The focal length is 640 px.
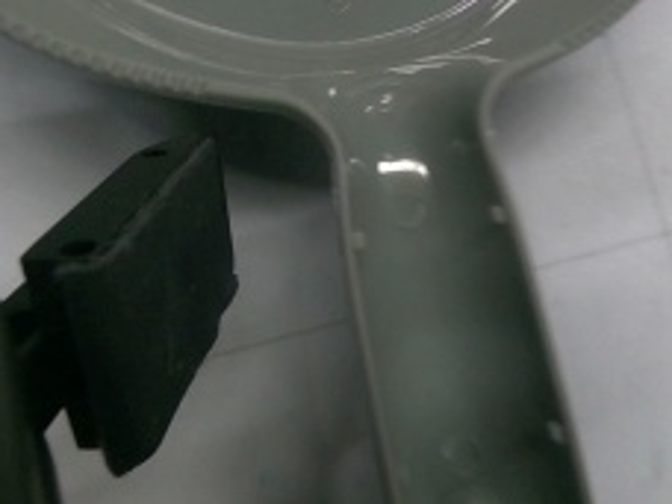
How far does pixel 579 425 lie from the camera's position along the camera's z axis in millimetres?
127

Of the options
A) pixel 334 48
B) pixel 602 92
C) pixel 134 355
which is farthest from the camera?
pixel 602 92

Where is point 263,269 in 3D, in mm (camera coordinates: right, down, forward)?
(-13, 3, 128)

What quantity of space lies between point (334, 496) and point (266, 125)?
0.07 meters

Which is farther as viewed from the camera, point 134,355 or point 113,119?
point 113,119

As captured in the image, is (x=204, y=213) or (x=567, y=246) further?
(x=567, y=246)

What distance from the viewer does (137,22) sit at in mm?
113

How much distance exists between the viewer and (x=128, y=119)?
0.430 feet

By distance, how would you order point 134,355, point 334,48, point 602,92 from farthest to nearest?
point 602,92, point 334,48, point 134,355

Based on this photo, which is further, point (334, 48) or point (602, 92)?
point (602, 92)

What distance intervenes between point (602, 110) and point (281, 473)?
103mm

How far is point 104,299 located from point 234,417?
58mm

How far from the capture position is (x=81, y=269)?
70 millimetres

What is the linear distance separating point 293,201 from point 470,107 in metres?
0.04

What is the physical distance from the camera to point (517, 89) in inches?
5.38

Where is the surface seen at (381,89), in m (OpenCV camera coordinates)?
(0.008, -0.028, 0.108)

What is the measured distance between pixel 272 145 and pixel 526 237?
5.6 cm

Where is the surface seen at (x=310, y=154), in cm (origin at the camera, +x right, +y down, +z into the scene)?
(-0.5, -2.0, 13.2)

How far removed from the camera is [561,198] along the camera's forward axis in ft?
0.44

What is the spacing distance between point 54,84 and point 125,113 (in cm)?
1.4

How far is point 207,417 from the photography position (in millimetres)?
123

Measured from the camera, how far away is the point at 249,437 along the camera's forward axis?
0.402 ft

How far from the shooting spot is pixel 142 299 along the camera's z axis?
7.7 centimetres
